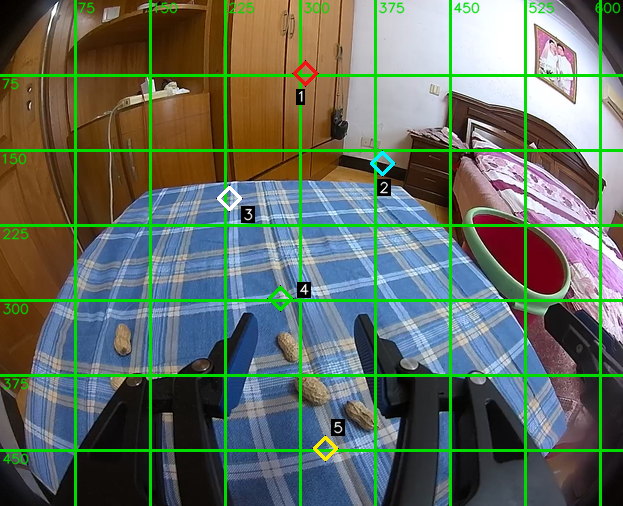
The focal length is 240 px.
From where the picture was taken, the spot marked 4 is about 23.1 cm away.
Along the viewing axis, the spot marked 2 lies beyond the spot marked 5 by 196.9 cm.
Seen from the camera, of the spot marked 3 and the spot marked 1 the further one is the spot marked 1.
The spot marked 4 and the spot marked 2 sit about 221.2 cm from each other.
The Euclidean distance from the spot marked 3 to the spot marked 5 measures 38.4 cm.
